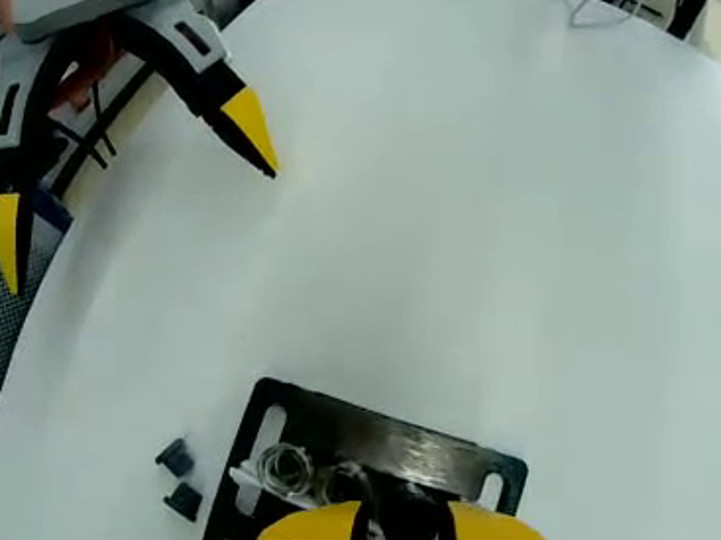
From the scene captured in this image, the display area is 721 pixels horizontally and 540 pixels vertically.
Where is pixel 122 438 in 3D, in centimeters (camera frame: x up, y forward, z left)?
(-8.6, 18.3, 12.9)

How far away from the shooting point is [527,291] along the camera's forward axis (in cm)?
21.0

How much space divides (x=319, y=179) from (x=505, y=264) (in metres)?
0.118

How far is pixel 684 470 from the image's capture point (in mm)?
160

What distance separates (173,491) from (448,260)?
0.605 feet

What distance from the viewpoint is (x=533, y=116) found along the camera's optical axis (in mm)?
266

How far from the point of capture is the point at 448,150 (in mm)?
252

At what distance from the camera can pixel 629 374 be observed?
187mm

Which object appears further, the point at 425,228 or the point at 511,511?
the point at 425,228

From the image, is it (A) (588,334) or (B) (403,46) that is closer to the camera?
(A) (588,334)

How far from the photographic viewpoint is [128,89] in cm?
128.5

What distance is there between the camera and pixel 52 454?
17.7 centimetres

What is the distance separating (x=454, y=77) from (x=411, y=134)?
7.3cm

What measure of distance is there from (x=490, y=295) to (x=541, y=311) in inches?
1.16

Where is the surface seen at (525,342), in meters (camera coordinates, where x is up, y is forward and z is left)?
(-0.036, 0.198, -0.084)

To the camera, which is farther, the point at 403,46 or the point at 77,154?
the point at 77,154

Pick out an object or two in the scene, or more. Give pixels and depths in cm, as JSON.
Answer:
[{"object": "vials", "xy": [279, 470], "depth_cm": 13.8}, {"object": "vise", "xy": [395, 442], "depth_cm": 14.4}]

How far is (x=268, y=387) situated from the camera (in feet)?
0.618
